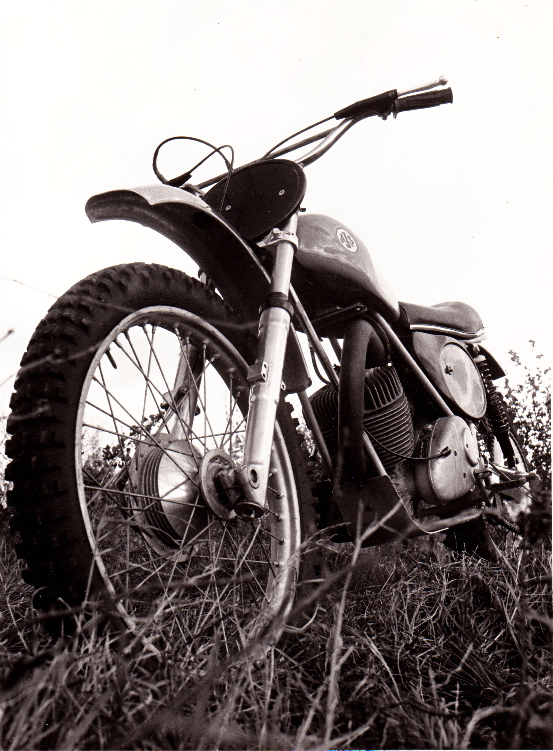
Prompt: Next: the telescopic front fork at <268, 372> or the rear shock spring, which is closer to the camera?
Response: The telescopic front fork.

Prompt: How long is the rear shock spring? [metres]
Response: 0.33 m.

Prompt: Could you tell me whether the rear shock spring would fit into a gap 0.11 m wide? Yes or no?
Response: Yes.

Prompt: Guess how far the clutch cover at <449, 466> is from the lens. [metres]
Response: 2.08 m.

